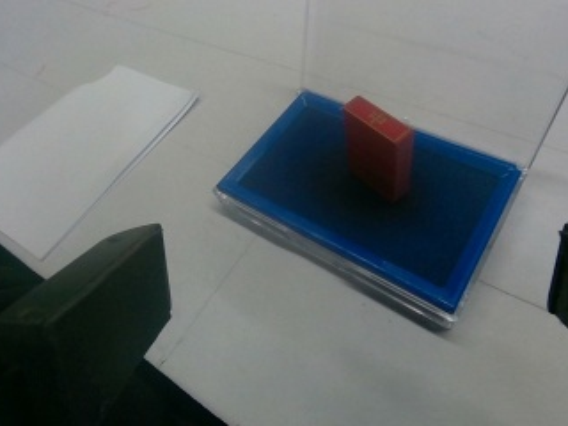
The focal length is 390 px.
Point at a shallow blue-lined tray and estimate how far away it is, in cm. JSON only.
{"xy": [410, 244], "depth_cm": 17.4}
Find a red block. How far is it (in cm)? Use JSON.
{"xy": [378, 137], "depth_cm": 16.2}
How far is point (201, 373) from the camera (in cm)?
17.2
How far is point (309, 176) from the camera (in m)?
0.202
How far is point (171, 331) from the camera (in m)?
0.183
